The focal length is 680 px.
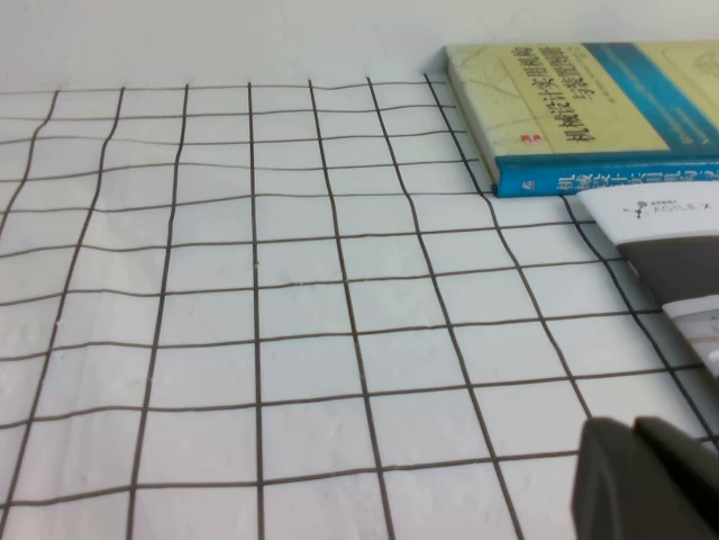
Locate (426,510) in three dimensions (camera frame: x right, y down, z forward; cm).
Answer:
(2.7, 8.9, 27.0)

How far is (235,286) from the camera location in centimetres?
36.3

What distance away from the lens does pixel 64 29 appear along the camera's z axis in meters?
0.499

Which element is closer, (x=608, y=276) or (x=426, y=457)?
(x=426, y=457)

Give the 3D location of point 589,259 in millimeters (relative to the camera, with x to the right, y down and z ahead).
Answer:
(133, -15, 391)

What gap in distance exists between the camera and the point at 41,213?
0.406 metres

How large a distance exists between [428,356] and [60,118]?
32.9 centimetres

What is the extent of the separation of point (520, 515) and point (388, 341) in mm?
104

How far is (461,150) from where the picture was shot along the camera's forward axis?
47.7cm

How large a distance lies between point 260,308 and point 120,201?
0.429ft

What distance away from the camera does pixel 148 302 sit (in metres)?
0.352

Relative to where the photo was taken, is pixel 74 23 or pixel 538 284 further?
pixel 74 23

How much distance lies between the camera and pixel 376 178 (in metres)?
0.448

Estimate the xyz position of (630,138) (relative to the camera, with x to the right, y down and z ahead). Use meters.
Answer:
(0.175, -0.093, 0.440)

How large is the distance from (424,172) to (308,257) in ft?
0.383

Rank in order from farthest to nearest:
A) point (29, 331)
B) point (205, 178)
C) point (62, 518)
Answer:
point (205, 178), point (29, 331), point (62, 518)

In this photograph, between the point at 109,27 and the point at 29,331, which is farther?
the point at 109,27

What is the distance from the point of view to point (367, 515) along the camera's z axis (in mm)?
267

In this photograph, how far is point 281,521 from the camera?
0.263m

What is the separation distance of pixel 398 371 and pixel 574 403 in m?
0.082

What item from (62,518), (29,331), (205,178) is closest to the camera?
(62,518)

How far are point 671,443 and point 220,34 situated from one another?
489mm

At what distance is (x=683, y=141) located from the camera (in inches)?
17.22
